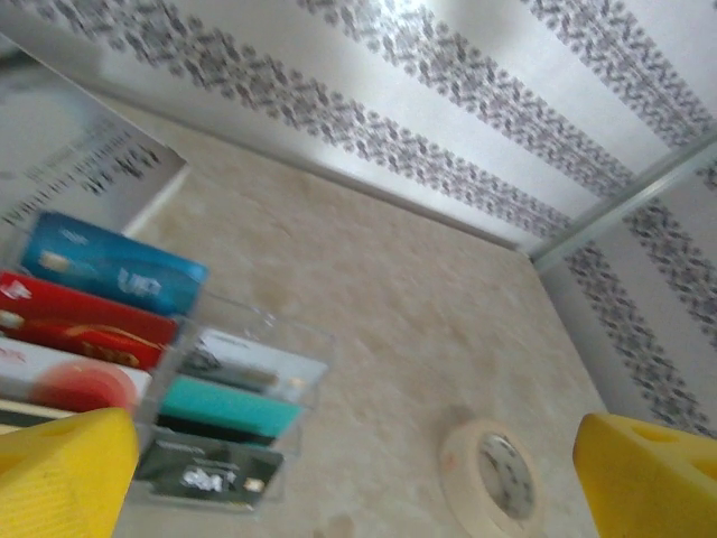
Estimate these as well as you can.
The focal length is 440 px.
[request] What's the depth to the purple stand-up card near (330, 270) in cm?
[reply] I'd need a view that shows the purple stand-up card, and this one doesn't.
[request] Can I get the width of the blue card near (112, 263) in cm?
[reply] Around 3.6 cm, I'd say.
